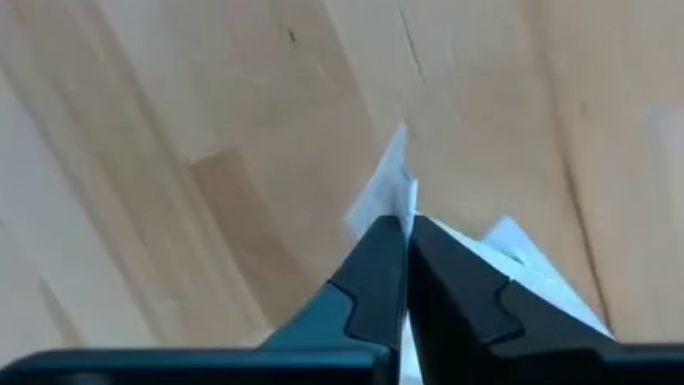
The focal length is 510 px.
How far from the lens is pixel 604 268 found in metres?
0.130

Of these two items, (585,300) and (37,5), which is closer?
(37,5)

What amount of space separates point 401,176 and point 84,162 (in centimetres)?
7.1

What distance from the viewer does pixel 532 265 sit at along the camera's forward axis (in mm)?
129

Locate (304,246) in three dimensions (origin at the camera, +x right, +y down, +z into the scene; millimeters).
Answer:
(-9, 13, 125)

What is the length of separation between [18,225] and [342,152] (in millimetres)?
76

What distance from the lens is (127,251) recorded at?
4.89 inches

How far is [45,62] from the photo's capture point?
10.9cm

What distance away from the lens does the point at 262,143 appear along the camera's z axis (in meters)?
0.116

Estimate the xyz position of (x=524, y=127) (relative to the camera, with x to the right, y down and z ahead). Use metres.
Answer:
(0.042, -0.015, 0.117)

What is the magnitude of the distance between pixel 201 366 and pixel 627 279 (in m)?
0.128

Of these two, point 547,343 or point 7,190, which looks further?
point 7,190

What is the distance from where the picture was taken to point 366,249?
0.289ft

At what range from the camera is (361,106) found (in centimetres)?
11.4

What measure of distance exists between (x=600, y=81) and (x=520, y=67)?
0.064ft

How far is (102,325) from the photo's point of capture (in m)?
0.131

